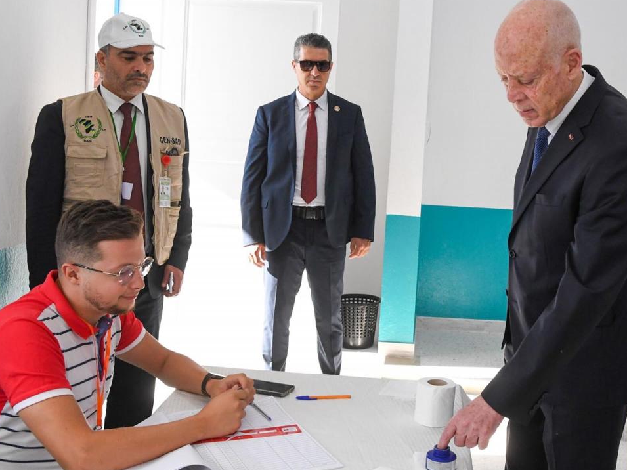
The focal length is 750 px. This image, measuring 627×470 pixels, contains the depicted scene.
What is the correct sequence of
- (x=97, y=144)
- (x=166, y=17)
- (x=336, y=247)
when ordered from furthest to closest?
(x=166, y=17) > (x=336, y=247) > (x=97, y=144)

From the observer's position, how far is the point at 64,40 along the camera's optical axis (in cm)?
320

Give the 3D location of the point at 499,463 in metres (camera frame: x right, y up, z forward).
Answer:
(0.85, -1.05, 3.44)

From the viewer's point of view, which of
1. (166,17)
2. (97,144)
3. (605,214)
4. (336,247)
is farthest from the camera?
(166,17)

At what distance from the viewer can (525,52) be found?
167cm

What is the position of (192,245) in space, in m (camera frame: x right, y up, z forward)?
(-0.82, -0.07, 5.15)

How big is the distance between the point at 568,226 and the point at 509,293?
1.06 feet

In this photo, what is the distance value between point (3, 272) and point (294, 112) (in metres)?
1.62

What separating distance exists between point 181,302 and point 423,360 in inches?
66.5

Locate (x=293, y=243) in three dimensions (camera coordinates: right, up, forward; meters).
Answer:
(-0.10, -0.04, 3.74)

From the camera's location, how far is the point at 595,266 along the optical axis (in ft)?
5.23

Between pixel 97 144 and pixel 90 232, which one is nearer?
pixel 90 232

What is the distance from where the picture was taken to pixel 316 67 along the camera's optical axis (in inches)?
147

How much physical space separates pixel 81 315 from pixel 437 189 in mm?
3933

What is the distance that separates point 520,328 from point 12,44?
2.00 meters

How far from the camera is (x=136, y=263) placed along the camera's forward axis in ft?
5.93

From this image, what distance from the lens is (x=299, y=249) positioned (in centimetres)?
375

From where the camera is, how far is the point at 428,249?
5.47 m

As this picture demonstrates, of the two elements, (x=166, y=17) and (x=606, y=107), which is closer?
(x=606, y=107)

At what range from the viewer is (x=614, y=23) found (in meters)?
5.15

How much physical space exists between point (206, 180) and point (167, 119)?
2172mm

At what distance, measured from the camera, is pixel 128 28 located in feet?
9.14

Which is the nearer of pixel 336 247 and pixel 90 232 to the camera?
pixel 90 232
